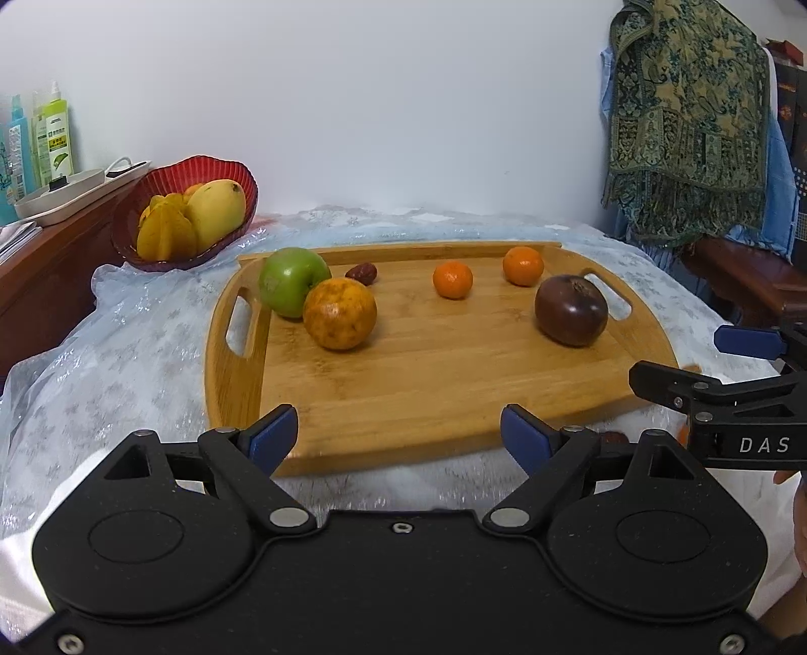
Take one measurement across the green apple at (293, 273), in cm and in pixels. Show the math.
Physical span ≈ 5.7 cm
Edge pixels: (269, 307), (311, 250)
Span in pixels = sqrt((311 - 269)^2 + (307 - 250)^2) = 71 px
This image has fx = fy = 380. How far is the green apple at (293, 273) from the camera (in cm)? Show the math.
Distance from the camera = focal length * physical span / span in pixels = 380 * 5.7 / 71 = 30.5 cm
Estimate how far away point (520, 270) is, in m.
0.358
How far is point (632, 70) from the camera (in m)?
0.541
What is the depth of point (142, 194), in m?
0.440
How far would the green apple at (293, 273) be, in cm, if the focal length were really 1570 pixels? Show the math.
Distance from the camera = focal length * physical span / span in pixels = 1570 * 5.7 / 71 = 126.0 cm
